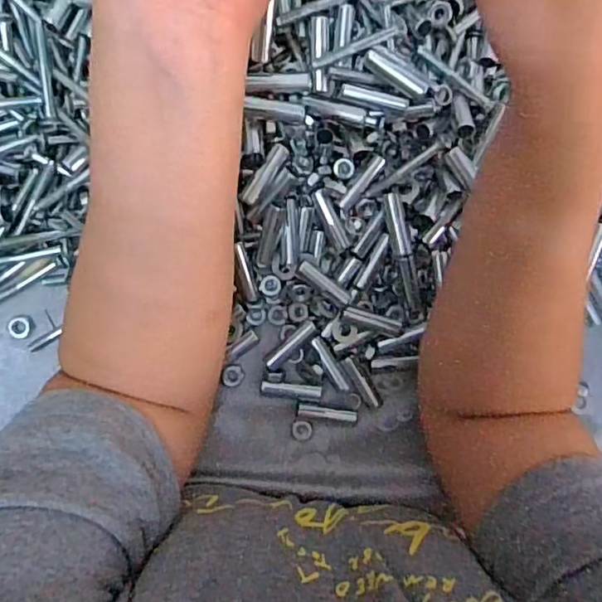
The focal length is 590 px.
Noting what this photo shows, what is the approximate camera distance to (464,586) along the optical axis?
27.3 cm

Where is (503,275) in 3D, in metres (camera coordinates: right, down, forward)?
(0.094, -0.012, 0.272)

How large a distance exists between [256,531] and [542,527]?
136mm

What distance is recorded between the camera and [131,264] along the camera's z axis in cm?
24.8

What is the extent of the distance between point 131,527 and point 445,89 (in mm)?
284

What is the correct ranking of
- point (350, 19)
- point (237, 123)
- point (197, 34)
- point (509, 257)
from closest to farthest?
1. point (197, 34)
2. point (237, 123)
3. point (509, 257)
4. point (350, 19)

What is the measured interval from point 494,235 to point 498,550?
0.155m

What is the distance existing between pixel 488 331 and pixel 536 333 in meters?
0.022

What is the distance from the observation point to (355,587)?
0.282m

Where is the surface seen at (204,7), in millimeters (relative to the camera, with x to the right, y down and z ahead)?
(-32, -96, 193)

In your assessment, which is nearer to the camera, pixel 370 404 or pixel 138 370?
pixel 138 370

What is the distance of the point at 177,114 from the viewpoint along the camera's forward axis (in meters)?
0.209

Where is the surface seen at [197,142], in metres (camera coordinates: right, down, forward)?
(-0.038, -0.059, 0.218)

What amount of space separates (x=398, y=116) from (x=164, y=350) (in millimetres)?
194

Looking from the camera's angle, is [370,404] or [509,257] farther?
[370,404]

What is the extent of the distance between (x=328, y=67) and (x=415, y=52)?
51 mm

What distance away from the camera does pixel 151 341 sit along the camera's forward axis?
27.1 cm

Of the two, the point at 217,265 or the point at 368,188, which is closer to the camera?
the point at 217,265

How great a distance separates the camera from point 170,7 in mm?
191

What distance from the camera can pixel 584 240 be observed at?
0.253 meters

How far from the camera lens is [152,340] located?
0.888 feet

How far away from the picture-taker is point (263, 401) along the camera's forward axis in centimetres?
37.9

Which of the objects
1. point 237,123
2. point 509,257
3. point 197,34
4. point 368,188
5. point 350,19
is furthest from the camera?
point 368,188
